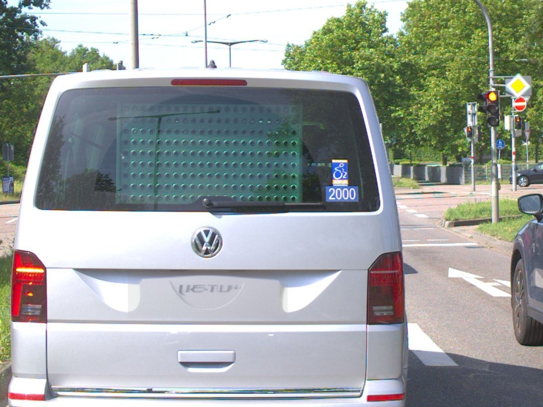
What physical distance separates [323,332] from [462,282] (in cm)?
1311

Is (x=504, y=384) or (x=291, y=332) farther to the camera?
(x=504, y=384)

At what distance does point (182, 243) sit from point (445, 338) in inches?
259

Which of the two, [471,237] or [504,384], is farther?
[471,237]

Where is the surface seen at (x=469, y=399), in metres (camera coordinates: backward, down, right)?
(-9.72, 1.26, 1.28)

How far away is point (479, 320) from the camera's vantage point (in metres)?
14.7

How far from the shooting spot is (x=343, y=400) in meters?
6.55

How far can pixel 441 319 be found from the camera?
579 inches

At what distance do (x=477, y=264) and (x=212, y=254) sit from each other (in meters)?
17.0

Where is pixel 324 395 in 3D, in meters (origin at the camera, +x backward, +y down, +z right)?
(-6.44, 0.82, 0.23)

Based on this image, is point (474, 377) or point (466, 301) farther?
point (466, 301)

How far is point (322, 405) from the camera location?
649 centimetres

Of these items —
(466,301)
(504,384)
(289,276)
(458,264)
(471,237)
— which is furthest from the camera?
(471,237)

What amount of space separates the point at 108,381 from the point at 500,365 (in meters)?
5.70

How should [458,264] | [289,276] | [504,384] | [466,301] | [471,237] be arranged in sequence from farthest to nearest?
[471,237] > [458,264] > [466,301] > [504,384] > [289,276]

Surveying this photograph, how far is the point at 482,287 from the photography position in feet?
61.2

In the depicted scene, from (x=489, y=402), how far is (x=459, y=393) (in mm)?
421

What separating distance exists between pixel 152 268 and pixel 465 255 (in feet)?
63.0

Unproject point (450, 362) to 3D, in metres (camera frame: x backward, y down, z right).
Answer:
(-11.49, 1.21, 1.37)

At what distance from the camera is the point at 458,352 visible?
12.1 m

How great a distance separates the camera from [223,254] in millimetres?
6314

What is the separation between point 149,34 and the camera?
31.6 meters

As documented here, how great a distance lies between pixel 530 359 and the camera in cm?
1188
